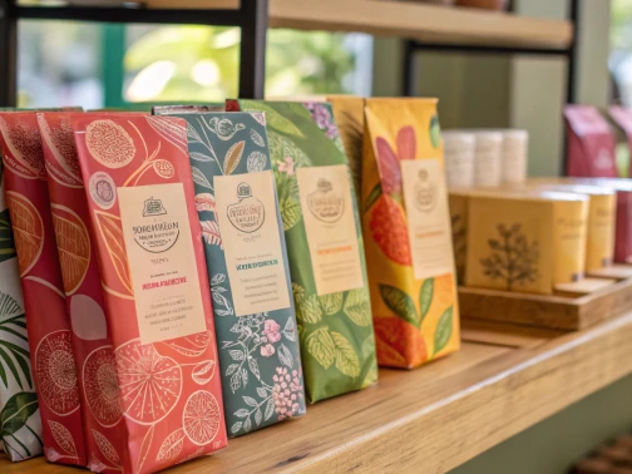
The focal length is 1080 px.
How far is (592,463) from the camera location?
2106mm

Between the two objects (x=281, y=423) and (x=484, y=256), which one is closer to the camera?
(x=281, y=423)

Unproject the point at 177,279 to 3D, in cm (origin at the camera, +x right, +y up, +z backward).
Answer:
(-11, -3, -88)

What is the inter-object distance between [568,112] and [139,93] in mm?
1392

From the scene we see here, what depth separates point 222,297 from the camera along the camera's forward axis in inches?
36.7

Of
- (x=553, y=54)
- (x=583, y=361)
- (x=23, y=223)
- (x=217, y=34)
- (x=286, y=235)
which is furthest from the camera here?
(x=217, y=34)

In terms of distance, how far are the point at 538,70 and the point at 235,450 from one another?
1546mm

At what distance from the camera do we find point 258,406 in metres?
0.98

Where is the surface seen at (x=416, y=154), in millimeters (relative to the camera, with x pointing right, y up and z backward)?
(118, 96, -1254)

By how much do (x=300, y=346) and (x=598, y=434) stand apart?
1.40 m

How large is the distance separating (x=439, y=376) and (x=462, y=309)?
0.32 metres

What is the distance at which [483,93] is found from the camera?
226 centimetres

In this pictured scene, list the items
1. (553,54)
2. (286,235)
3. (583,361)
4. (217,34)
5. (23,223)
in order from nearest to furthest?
(23,223)
(286,235)
(583,361)
(553,54)
(217,34)

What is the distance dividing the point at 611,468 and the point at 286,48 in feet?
5.36

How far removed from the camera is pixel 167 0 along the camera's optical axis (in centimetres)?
126

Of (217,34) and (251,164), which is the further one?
(217,34)

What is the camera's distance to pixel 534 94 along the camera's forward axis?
2.28 metres

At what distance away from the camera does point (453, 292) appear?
50.8 inches

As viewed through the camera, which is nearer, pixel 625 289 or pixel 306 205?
pixel 306 205

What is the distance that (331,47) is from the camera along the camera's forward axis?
312 cm

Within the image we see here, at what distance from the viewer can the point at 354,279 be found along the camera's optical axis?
112 cm

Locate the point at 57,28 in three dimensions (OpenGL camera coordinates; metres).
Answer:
(-0.81, 0.66, -3.43)

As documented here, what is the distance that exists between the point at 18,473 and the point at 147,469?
11cm
